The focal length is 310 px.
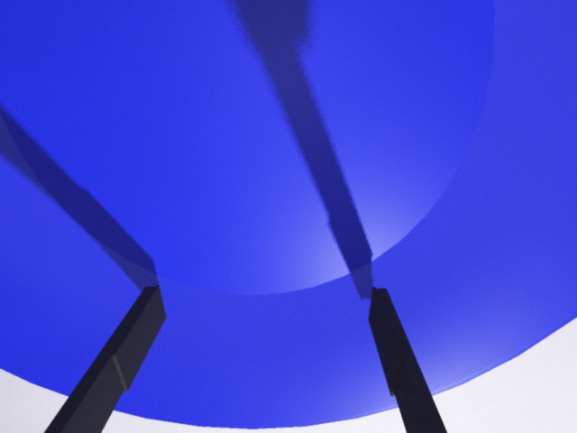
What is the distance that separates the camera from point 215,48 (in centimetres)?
8.1

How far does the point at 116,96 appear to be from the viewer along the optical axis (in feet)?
0.283

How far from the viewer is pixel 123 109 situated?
3.46 inches

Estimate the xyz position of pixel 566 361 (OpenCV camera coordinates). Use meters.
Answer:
(0.130, 0.068, 0.143)

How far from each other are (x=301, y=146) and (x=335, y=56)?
26 mm

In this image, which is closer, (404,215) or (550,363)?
(404,215)

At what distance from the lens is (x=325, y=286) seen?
117 mm

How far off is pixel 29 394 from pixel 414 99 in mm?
215

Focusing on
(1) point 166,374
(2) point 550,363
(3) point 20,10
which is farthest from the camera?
(2) point 550,363

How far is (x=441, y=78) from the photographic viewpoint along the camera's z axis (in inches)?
3.33

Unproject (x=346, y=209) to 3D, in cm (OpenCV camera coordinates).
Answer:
(2.0, -0.2, 10.3)

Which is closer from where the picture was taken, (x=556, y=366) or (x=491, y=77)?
(x=491, y=77)

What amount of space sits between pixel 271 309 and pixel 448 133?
0.087m

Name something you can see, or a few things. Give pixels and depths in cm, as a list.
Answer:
- plate [284,194]: 10.0 cm

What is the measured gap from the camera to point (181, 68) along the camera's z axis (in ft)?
0.273

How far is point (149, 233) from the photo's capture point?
0.349 feet

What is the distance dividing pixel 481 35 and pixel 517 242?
0.062 metres

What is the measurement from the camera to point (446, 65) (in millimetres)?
83
